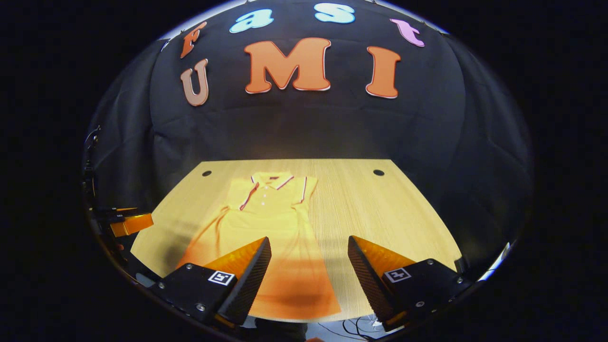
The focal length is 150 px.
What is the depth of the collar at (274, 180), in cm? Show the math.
True size ≈ 14.9 cm
Endpoints: (251, 180), (289, 180)
Size in the image = 289 − 251 = 38 px
Distance = focal length × true size ÷ size in the image = 150 × 14.9 ÷ 38 = 58.8 cm
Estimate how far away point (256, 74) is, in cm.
45.2
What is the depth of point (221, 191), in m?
0.524
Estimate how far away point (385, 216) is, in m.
0.387
